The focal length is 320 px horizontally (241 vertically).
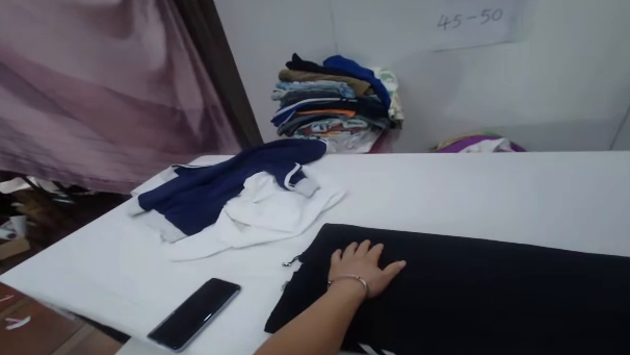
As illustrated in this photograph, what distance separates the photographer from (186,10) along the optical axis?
184.2 cm

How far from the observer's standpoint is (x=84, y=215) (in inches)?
80.99

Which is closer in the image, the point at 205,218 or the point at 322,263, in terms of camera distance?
the point at 322,263

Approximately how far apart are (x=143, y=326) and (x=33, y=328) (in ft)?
5.499

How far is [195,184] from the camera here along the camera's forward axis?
0.866 meters

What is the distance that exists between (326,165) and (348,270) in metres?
0.547

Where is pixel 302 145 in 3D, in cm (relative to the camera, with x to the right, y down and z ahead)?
(-4.2, -13.3, 107.1)

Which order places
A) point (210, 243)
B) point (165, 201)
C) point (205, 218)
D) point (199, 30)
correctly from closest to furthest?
point (210, 243) → point (205, 218) → point (165, 201) → point (199, 30)

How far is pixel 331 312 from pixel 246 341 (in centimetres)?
16.4

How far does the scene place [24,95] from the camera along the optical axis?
1.120m

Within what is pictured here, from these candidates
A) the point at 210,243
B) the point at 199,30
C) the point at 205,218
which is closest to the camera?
the point at 210,243

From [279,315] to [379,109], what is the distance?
41.76 inches

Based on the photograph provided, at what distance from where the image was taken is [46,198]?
1.988 m

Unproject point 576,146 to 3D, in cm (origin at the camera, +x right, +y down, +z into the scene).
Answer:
(104.1, -15.1, 140.4)

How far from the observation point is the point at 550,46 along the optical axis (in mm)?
1215

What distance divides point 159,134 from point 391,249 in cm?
142.7

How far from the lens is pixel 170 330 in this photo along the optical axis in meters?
0.459

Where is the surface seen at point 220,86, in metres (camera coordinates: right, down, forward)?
(-0.592, -0.734, 2.116)

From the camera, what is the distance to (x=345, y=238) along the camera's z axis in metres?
0.607

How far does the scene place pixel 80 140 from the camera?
1288 millimetres

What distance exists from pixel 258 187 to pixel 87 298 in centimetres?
46.1

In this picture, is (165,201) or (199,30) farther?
(199,30)
